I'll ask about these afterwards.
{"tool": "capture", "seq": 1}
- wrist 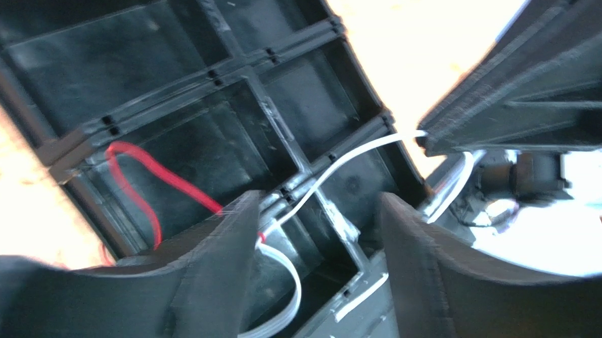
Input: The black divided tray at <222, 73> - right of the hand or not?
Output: No.
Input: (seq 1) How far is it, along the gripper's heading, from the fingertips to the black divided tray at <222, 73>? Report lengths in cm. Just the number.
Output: 15.9
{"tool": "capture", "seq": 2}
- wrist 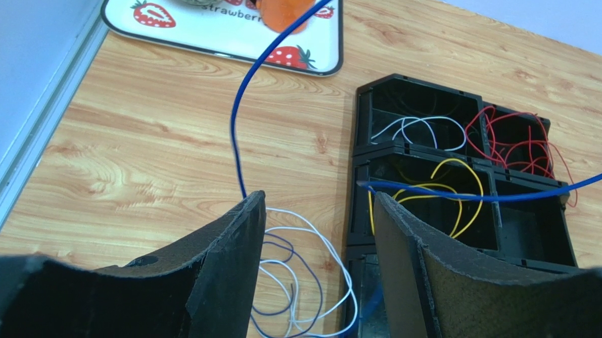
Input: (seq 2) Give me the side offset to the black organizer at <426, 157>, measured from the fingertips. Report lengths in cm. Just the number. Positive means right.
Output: 13.1
